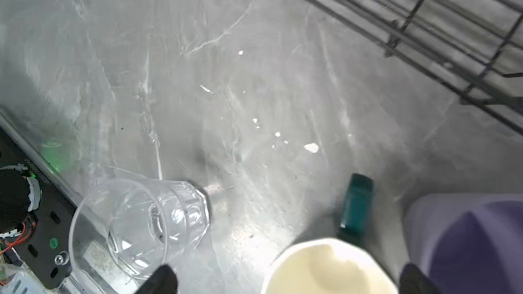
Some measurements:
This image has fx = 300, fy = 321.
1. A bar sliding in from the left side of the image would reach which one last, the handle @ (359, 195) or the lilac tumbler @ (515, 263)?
the lilac tumbler
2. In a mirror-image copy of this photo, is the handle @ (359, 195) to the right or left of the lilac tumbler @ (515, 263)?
right
